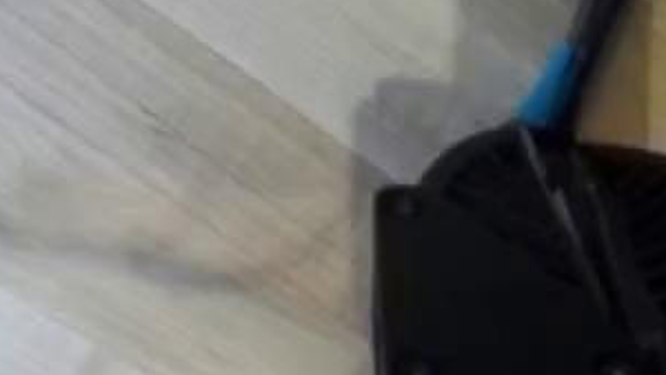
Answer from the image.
**Question:** Camera-to-point at (92, 118) range (mm)? Return JSON.
**Answer:** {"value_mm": 206}

**Question:** Estimate the real-world distance between the point at (54, 307) and the point at (647, 116). (in mm) Return JSON.
**Answer:** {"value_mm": 167}

**Question:** Is distance camera to the point at (633, 87) smaller than 80 millimetres? Return JSON.
**Answer:** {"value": false}

**Question:** Looking at this photo, what's the depth of the point at (147, 369) (mm)? Return JSON.
**Answer:** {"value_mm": 237}

**Question:** How far away from the viewer does the point at (358, 240) sit (mm)? Return JSON.
**Answer:** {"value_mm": 219}

**Question:** For this image, is the point at (54, 307) less than 150 millimetres away from the camera? Return JSON.
**Answer:** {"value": false}

